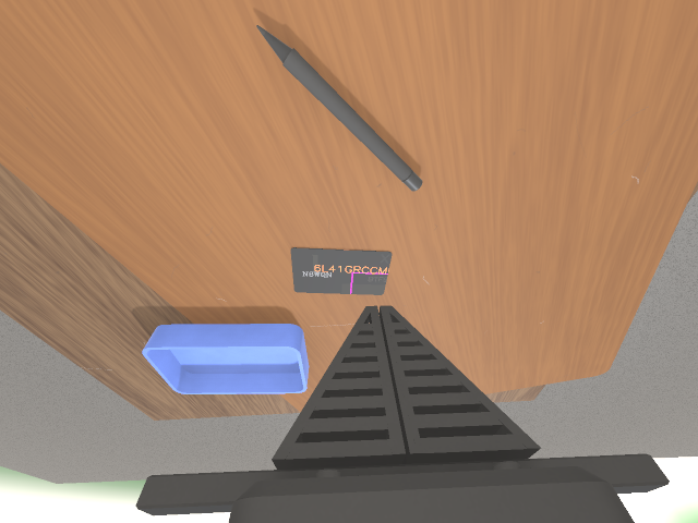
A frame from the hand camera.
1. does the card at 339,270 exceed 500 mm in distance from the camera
nope
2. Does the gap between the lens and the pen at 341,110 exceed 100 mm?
yep
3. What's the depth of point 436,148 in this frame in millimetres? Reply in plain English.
Its depth is about 184 mm.
